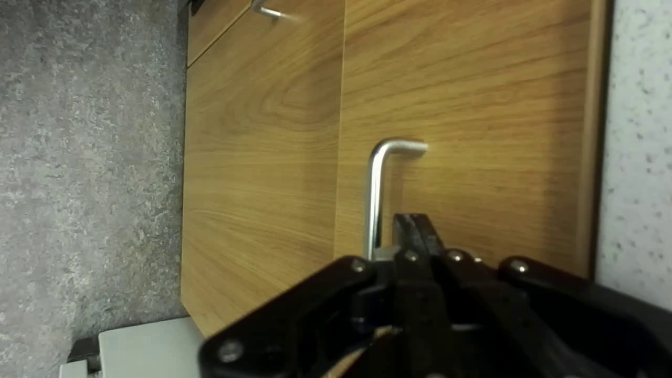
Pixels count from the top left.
Please estimate how far the metal handle seen at column 375, row 193 lies from the point at column 546, row 354. Use inches. Reply in plain English.
Answer: Looks like 4.4 in.
the camera and the point at column 416, row 164 less than 10 in apart?
Answer: yep
How far apart, point to point, are the point at column 302, row 122 and the point at column 395, row 208 (inches)? Reply in plain English.
Answer: Close to 6.2 in.
For this image, determine the depth of the point at column 396, row 172. Use inches. Reply in plain English.
Answer: 8.2 in, roughly.
please estimate depth for the point at column 580, row 118
Use inches. Reply in plain English.
Answer: About 5.2 in.
Work out how far the metal handle seen at column 375, row 193 is from the camera's viewpoint. Use inches. Reply in plain English.
Answer: Roughly 7.1 in.
Estimate depth: the point at column 302, row 122. Use inches. Reply in plain English.
Answer: Its depth is about 13.2 in.
